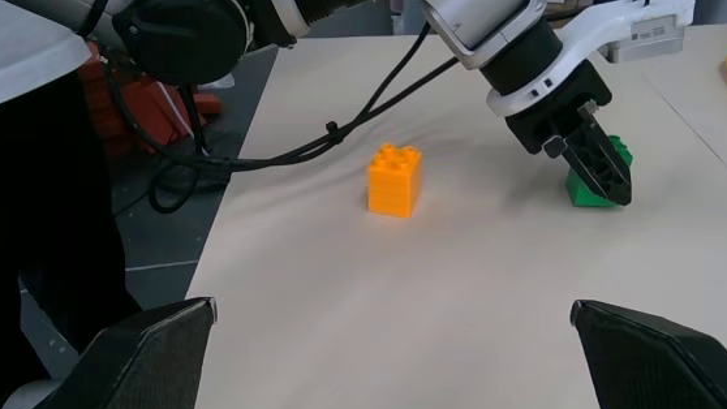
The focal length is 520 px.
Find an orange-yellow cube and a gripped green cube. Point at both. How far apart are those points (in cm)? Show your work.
Orange-yellow cube: pixel (396, 181), depth ≈ 33.6 cm
Gripped green cube: pixel (584, 197), depth ≈ 34.6 cm
Difference across the image ≈ 12.8 cm
Depth difference = 34.6 − 33.6 = 1.0 cm
Straight-line distance = √(difference across the image² + depth difference²) = √(12.8² + 1.0²) = 12.8 cm
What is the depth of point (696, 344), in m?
0.07
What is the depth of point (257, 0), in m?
0.28
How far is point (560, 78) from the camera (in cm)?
30.4
